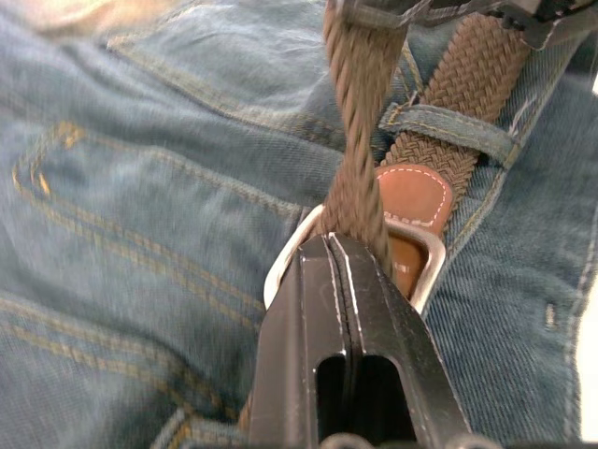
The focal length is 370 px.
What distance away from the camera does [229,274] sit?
0.117 meters

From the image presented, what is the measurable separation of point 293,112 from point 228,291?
89mm

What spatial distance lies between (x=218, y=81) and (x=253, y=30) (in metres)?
0.058

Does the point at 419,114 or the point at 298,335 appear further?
the point at 419,114

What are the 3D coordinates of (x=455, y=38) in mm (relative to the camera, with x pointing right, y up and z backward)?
(68, 81, -159)

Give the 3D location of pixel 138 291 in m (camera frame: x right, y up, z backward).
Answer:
(-0.049, -0.021, -0.112)

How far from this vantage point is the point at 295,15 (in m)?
0.240

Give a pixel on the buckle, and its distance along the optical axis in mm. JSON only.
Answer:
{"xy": [424, 256], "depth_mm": 109}

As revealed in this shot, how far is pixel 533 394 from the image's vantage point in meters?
0.096

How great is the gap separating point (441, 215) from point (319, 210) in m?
0.041

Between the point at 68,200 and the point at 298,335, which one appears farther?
the point at 68,200

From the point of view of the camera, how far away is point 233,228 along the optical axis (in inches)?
4.96

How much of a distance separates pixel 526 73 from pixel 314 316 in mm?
159

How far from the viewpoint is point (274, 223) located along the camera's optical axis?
0.418 ft

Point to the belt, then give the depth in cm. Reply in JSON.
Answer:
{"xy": [360, 140], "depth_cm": 8.9}

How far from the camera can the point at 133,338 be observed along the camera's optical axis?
0.343 feet

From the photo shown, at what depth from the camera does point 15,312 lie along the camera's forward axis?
0.112m

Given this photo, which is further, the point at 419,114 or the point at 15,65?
the point at 15,65

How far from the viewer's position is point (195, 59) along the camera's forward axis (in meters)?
0.206
